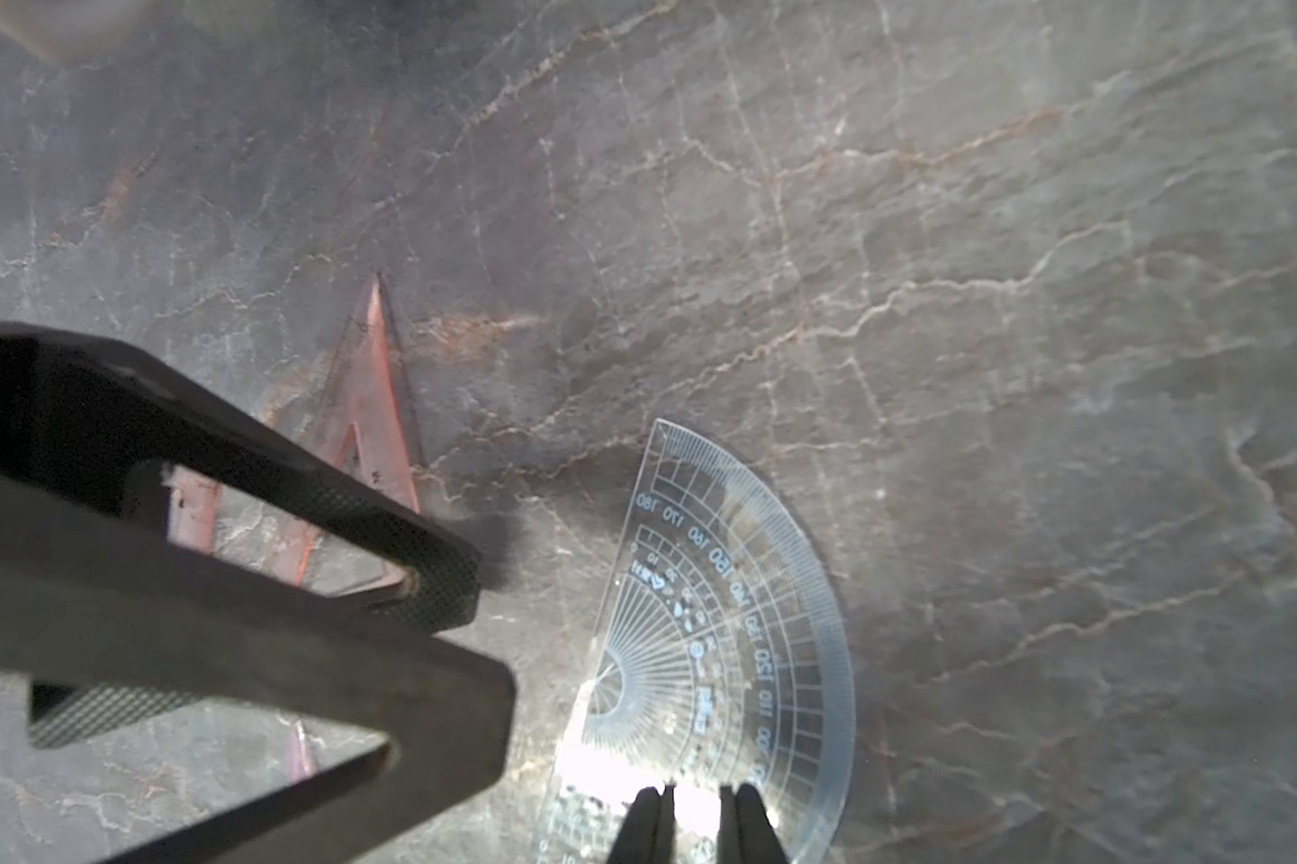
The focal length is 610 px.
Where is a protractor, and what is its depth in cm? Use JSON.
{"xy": [719, 667], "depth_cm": 11.8}
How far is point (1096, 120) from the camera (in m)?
0.10
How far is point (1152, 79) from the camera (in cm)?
9.2
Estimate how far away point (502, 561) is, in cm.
13.9
